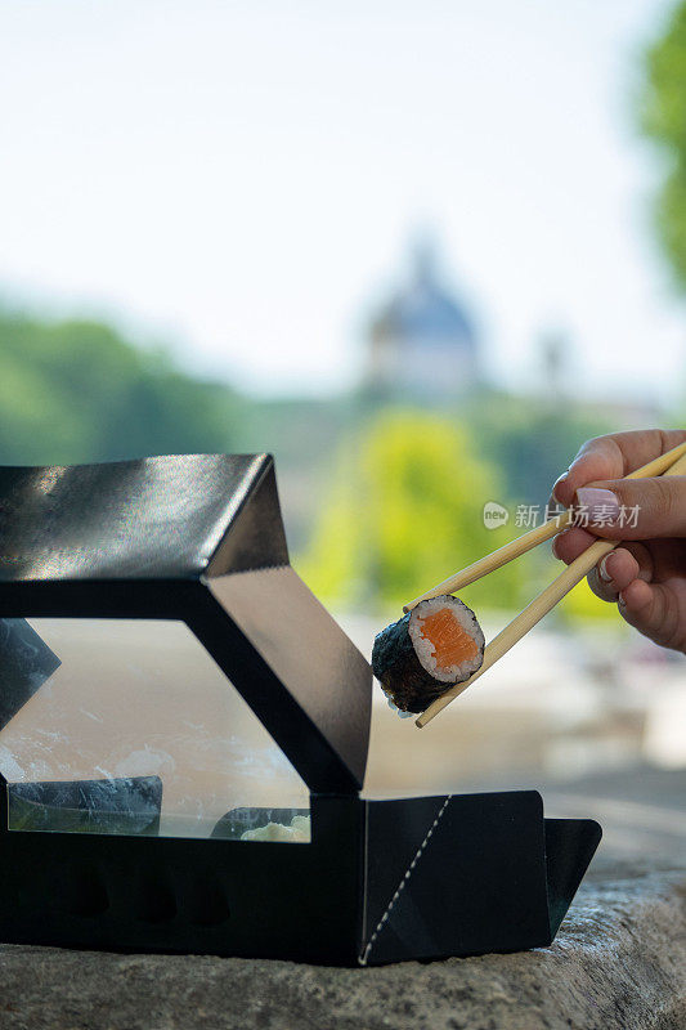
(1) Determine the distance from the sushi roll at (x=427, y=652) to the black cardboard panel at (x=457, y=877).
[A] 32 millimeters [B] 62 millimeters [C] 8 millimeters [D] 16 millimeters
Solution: [B] 62 millimeters
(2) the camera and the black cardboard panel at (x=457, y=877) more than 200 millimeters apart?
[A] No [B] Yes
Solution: [B] Yes
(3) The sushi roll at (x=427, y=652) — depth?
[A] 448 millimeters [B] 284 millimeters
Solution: [A] 448 millimeters
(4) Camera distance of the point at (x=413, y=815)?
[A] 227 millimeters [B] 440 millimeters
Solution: [B] 440 millimeters
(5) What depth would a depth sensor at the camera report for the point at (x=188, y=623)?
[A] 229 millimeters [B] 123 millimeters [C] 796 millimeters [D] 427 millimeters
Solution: [D] 427 millimeters
